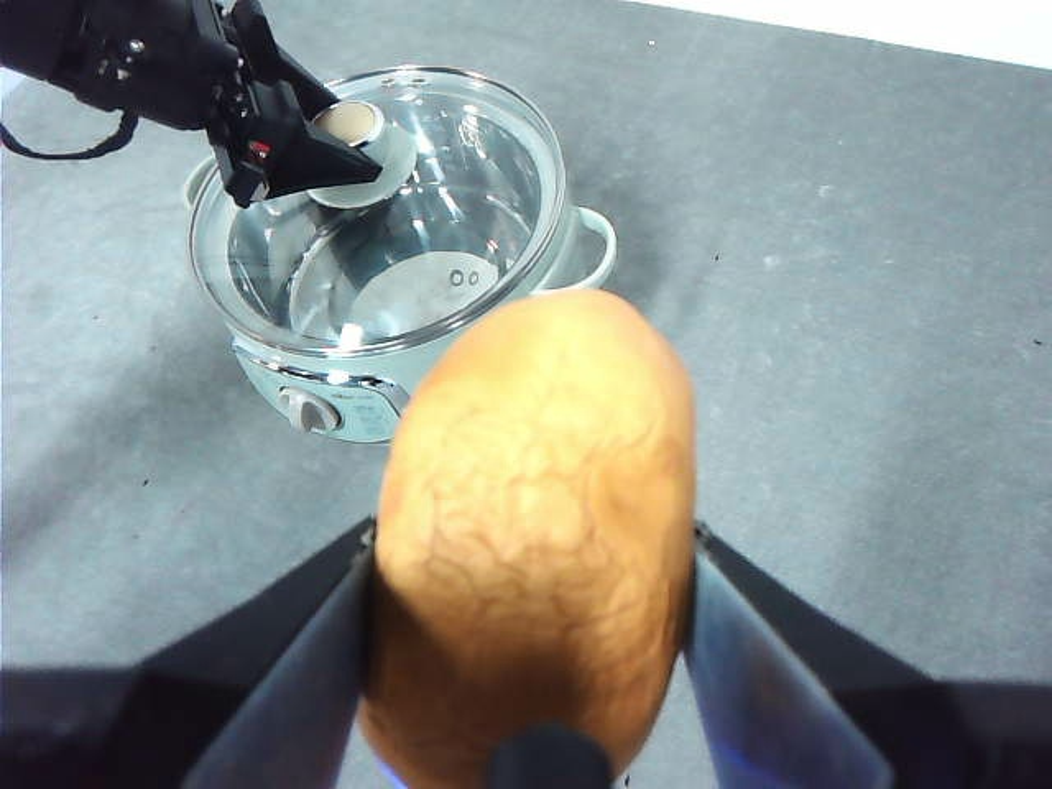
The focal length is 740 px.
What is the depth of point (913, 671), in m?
0.085
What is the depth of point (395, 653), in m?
0.102
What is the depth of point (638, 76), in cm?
68.6
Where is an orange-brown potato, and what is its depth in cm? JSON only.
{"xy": [535, 533], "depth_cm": 9.5}
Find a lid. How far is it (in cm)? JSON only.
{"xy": [308, 275], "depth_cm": 54.8}
